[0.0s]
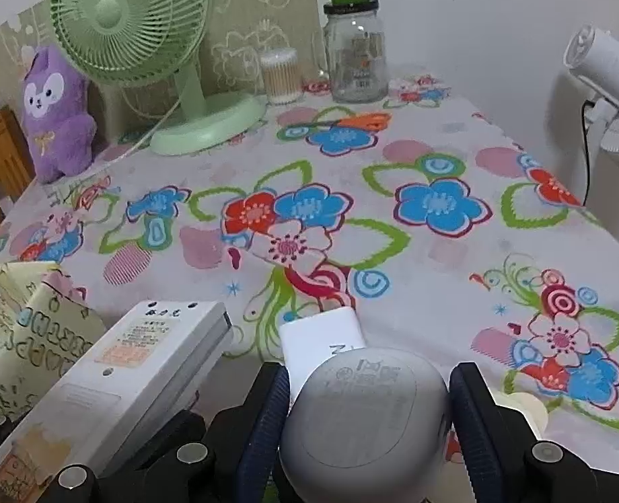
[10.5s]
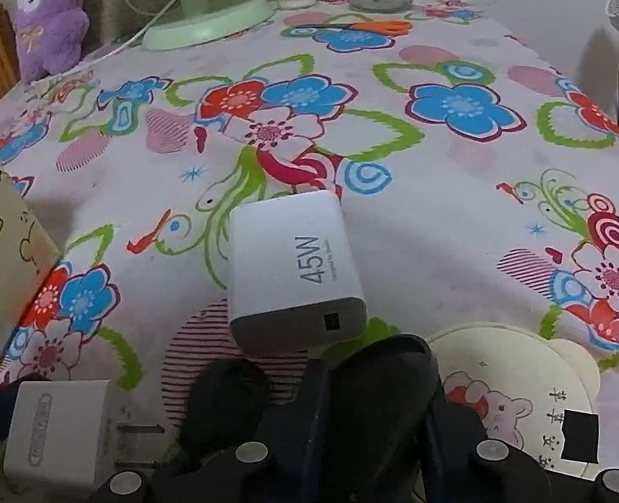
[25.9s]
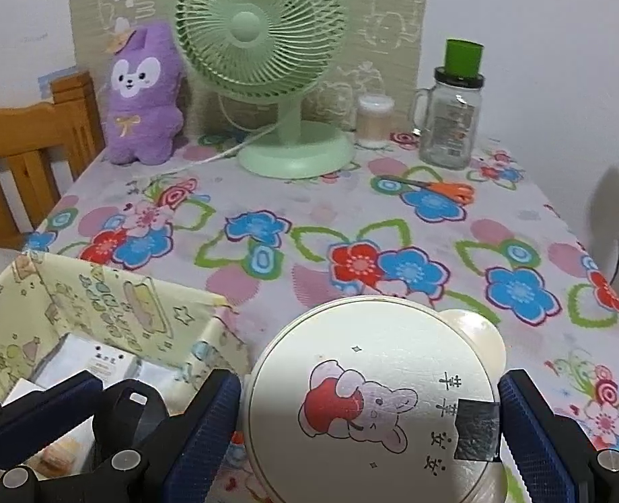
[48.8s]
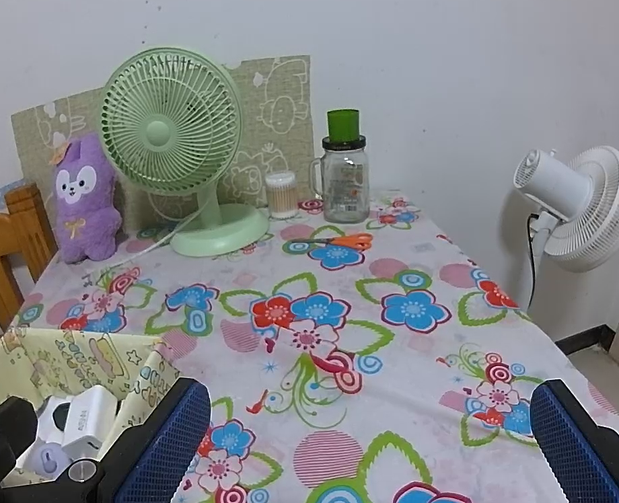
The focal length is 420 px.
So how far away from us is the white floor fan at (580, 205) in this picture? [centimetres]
69.9 centimeters.
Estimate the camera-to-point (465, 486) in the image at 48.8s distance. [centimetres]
26.2 centimeters.
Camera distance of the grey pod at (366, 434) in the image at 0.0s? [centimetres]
9.5 centimeters.
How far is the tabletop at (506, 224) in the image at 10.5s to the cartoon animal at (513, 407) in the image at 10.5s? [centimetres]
9.4 centimeters.
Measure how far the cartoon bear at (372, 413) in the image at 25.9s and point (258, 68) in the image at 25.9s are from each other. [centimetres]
41.4 centimeters.
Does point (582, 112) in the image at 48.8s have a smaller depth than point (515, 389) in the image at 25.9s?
Nope.
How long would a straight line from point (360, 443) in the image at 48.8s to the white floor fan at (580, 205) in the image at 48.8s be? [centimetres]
68.0 centimeters.
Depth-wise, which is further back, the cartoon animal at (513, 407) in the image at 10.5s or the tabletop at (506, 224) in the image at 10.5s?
The tabletop.
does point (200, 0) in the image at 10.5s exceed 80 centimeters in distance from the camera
Nope.
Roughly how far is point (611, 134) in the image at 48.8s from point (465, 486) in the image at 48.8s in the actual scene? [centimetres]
104.4 centimeters.
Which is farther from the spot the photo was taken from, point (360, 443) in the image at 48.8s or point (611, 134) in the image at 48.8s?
Point (611, 134) in the image at 48.8s.
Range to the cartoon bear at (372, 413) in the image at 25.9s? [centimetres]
10.5 centimeters.
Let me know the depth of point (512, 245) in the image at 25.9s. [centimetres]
42.6 centimeters.
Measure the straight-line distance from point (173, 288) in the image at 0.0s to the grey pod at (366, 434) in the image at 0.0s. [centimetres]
25.3 centimeters.
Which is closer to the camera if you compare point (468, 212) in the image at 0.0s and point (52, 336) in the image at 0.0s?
Point (52, 336) in the image at 0.0s.
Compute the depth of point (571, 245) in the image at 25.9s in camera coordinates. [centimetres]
42.8 centimeters.
